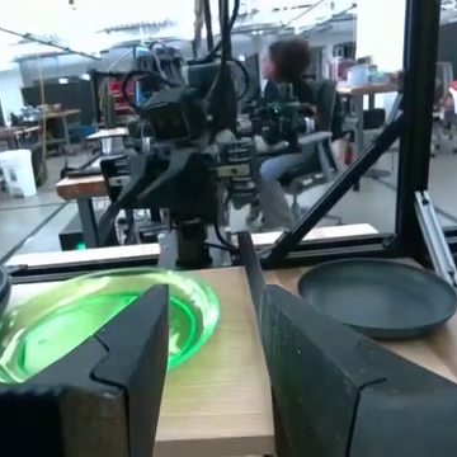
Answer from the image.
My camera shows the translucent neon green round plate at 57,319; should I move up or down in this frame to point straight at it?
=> down
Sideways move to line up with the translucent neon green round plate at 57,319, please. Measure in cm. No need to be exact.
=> left: 11 centimetres
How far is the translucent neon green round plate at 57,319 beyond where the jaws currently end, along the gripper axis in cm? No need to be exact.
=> 18 centimetres
